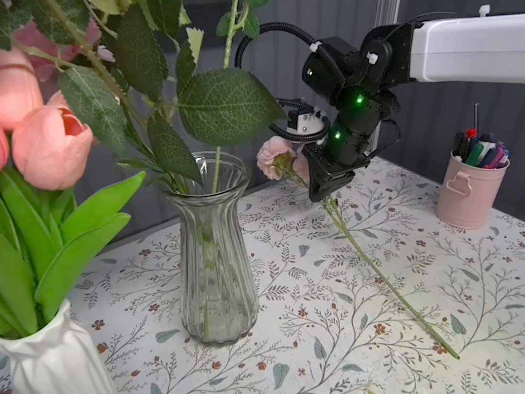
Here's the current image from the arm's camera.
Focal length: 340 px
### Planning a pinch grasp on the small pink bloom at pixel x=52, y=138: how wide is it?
0.039 m

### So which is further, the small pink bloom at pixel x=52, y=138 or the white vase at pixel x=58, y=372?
the white vase

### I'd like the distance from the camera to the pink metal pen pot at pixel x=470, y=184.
0.585 m

